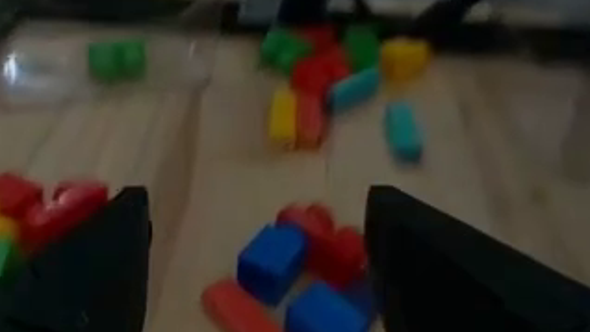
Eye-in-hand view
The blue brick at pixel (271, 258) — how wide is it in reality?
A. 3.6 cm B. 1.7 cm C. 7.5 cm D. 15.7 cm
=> A.
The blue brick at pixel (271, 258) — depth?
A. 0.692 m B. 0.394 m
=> B.
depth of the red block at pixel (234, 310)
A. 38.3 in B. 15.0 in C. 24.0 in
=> B.
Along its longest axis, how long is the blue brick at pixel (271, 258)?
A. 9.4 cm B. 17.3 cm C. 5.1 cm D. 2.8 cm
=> C.
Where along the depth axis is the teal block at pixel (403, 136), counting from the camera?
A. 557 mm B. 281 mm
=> A.
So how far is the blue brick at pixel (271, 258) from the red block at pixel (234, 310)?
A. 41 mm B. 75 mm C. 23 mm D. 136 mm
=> A.
